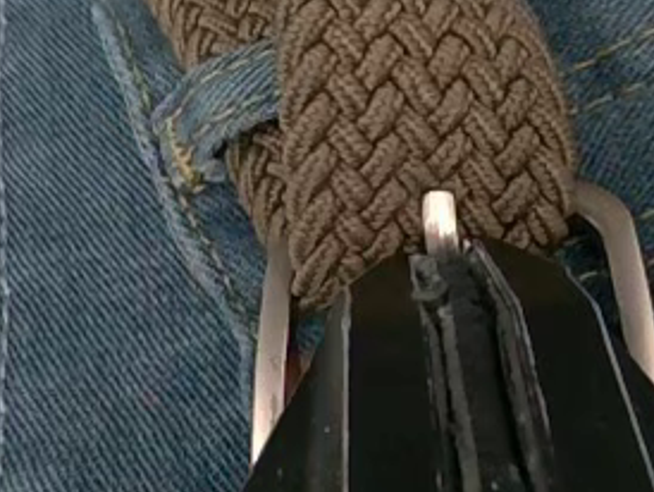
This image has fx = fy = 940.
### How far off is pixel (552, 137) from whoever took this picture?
0.097 m

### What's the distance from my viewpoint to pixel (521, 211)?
0.095 m

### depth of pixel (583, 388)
0.066 m

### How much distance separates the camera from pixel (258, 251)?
0.117 m

